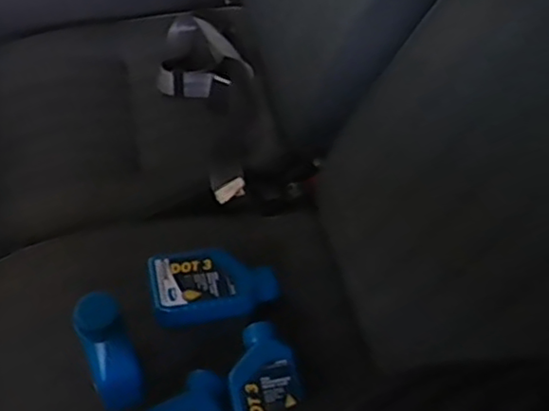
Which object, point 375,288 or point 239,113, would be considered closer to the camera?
point 375,288

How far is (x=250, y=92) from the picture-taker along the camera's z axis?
1.055m

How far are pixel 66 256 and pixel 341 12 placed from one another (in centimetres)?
43.6

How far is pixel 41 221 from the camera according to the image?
0.980m

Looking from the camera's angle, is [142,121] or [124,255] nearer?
[124,255]

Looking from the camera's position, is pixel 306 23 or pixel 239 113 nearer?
pixel 306 23

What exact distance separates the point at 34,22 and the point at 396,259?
847mm

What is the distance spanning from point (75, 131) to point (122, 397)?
54.2 cm

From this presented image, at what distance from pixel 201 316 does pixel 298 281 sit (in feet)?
0.446

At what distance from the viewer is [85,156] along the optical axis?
1.023 m

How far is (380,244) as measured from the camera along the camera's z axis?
79.1cm

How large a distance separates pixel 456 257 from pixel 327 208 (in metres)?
0.170

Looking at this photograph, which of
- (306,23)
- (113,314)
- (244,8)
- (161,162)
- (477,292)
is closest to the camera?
(113,314)

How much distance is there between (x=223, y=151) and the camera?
0.961m

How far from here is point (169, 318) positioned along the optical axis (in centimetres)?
71.9

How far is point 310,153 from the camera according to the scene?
38.86 inches

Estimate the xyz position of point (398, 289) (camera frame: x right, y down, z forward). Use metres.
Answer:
(0.150, 0.101, 0.782)

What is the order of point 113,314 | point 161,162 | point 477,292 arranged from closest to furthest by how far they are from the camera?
point 113,314 → point 477,292 → point 161,162

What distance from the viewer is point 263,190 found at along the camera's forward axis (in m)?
0.947

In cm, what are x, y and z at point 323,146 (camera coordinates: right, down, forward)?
(7.2, -8.7, 95.3)

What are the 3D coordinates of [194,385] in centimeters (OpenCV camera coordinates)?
(-8.2, 18.5, 66.5)

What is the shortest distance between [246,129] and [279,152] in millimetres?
64

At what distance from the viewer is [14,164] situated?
1017mm
